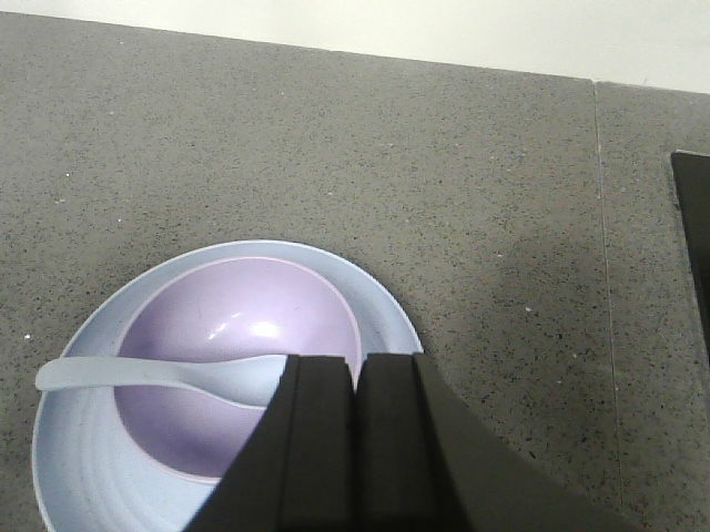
Operator: camera to the spot at x=566, y=307 distance pls
A) 681 mm
B) 1204 mm
C) 385 mm
Robot: C
Operator: Now determine: the spot at x=382, y=411 or the spot at x=185, y=146, which is farther from the camera?
A) the spot at x=382, y=411
B) the spot at x=185, y=146
Robot: B
Operator: How far off is the spot at x=142, y=460 from whoever took this picture?
A) 314 mm
B) 219 mm
Robot: A
Operator: Check whether the spot at x=320, y=379 lies at a greater depth than the spot at x=26, y=34.
A) Yes
B) No
Robot: B
Operator: The spot at x=597, y=396 is how far from the camera?
A) 180 mm
B) 344 mm
Robot: B
